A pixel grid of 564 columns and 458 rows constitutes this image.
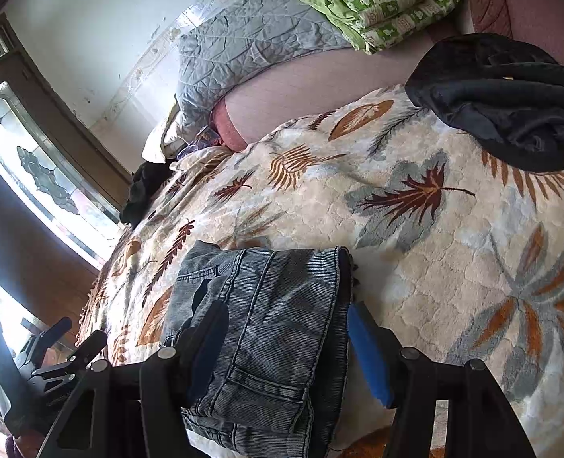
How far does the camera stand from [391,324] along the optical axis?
17.2 centimetres

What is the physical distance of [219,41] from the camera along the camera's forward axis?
570mm

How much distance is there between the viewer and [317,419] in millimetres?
133

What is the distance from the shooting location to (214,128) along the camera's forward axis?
763mm

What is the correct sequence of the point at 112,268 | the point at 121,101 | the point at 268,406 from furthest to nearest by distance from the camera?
the point at 121,101 > the point at 112,268 > the point at 268,406

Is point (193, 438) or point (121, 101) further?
point (121, 101)

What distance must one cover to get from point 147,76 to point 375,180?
1.17 meters

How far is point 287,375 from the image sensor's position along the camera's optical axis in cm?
15.6

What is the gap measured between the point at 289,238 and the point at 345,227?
0.08 meters

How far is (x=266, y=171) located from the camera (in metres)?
0.49

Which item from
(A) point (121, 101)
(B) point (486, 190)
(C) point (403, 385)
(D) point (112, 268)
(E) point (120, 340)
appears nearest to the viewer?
(C) point (403, 385)

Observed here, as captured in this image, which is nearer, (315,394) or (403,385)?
(403,385)

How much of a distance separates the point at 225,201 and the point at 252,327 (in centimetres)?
35.4

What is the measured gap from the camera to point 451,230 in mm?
190

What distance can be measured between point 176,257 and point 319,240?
1.043ft

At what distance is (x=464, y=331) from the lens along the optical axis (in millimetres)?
129

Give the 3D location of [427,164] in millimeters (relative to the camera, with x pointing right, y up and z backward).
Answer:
(182, 83, -261)

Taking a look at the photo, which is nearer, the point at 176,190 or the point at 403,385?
the point at 403,385

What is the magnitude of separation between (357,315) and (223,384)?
0.427ft

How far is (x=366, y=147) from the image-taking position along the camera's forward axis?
357mm

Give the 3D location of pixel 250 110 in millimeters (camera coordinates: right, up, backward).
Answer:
(-92, 350, -660)

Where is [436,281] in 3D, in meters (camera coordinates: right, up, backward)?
(0.128, -0.042, -0.171)

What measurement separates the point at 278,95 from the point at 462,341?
67.3 centimetres
